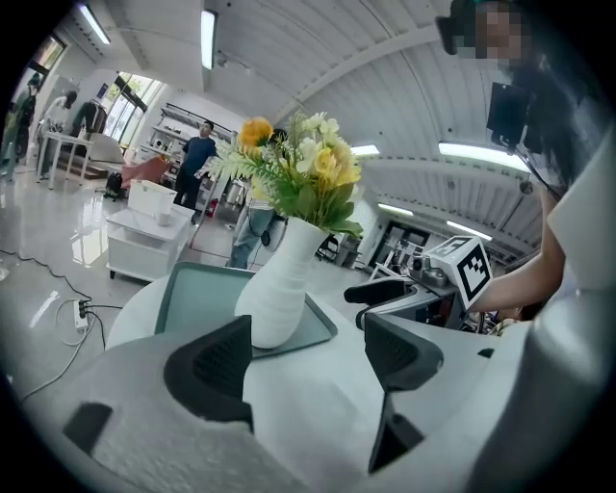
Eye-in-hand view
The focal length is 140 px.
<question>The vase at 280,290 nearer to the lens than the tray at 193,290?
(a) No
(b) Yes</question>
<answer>(b) Yes</answer>
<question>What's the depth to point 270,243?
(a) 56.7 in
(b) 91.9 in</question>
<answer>(a) 56.7 in</answer>
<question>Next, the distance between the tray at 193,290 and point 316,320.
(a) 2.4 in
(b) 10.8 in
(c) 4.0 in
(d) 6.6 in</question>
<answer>(b) 10.8 in</answer>
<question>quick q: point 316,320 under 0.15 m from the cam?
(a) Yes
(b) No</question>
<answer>(b) No</answer>
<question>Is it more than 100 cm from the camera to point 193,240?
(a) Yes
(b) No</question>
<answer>(a) Yes</answer>
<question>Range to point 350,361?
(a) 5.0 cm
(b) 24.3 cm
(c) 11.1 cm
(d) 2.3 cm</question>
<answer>(b) 24.3 cm</answer>
